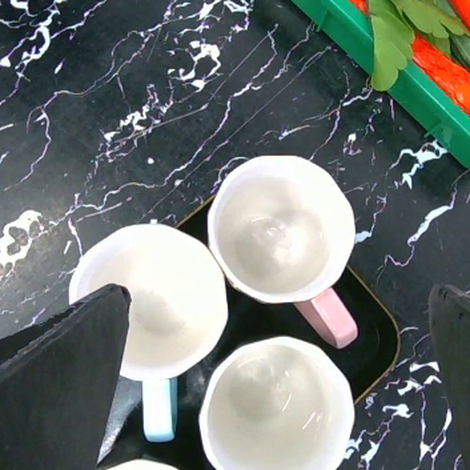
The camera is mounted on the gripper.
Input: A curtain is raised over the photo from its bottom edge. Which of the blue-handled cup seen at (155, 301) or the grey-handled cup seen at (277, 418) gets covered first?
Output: the grey-handled cup
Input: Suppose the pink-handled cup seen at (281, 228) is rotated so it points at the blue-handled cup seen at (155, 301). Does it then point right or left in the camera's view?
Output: left
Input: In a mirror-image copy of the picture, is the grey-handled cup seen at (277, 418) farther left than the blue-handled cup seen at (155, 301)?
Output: yes
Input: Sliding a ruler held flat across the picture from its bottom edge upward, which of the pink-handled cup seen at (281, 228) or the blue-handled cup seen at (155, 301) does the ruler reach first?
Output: the blue-handled cup
